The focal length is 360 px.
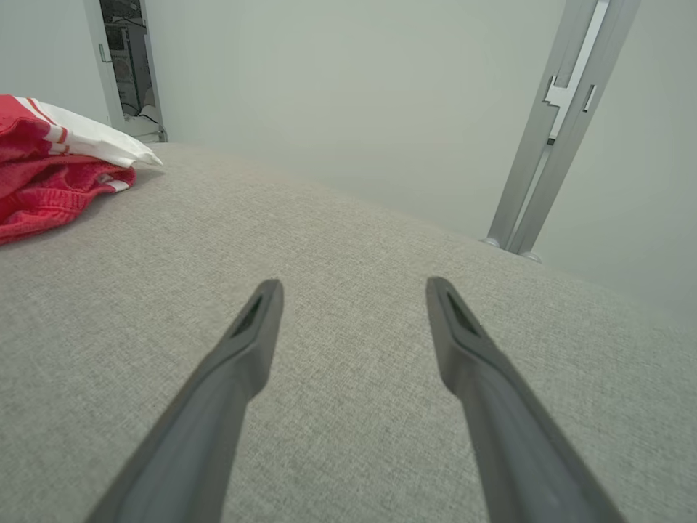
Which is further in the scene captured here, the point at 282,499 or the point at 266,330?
the point at 282,499

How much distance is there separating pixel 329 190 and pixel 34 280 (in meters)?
0.280

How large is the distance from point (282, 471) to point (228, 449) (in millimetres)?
94

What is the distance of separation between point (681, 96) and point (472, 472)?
0.544 metres

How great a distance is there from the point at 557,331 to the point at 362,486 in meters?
0.170

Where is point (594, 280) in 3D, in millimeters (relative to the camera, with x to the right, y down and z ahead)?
(396, 31, 578)

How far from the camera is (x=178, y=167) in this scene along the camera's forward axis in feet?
1.416

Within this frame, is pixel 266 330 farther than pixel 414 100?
No

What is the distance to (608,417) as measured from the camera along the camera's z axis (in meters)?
0.185

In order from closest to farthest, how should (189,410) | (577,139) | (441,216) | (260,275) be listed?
(189,410) → (260,275) → (577,139) → (441,216)

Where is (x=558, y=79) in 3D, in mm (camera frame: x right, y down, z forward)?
(294, -254, 498)

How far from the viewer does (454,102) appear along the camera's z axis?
1.917 feet

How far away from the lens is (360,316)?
0.229m

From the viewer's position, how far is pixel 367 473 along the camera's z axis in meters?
0.150

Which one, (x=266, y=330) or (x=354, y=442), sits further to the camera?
(x=354, y=442)

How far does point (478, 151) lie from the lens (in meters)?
0.595

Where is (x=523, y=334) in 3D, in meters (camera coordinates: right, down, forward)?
(0.112, 0.047, 0.232)

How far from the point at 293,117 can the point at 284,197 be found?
1.534ft

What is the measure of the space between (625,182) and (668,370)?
1.262 ft

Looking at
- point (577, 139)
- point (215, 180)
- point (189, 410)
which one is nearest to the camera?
point (189, 410)

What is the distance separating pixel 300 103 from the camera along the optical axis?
750mm

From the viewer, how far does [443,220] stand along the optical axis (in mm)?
678

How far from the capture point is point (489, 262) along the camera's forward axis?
311mm
